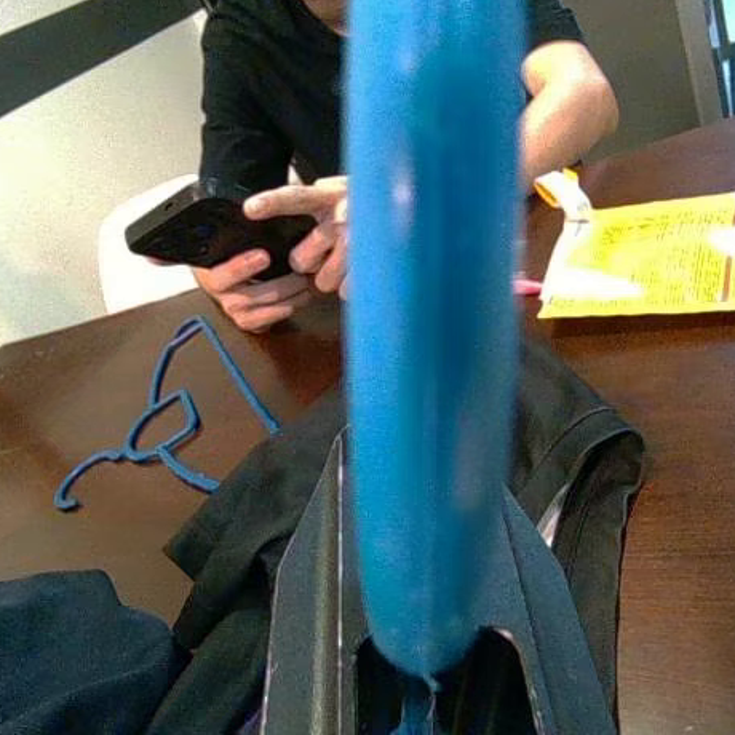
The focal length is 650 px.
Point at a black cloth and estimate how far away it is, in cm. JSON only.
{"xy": [43, 654], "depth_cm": 27.4}
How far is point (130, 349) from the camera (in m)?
0.743
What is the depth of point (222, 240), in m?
0.440
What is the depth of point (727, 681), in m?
0.210
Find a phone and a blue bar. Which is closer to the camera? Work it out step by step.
Phone: pixel (198, 227), depth ≈ 42.2 cm
Blue bar: pixel (437, 35), depth ≈ 4.4 cm
Compare the depths: 4.4 < 42.2
Closer: blue bar
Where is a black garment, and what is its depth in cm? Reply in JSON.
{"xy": [270, 103], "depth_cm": 80.8}
